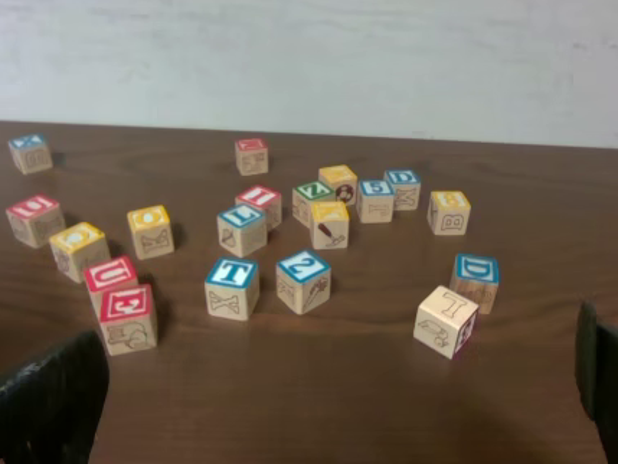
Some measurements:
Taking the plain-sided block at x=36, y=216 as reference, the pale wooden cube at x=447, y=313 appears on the right side in the photo.
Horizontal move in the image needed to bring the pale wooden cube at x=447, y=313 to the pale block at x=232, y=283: left.
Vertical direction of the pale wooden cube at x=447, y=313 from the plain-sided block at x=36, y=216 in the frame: down
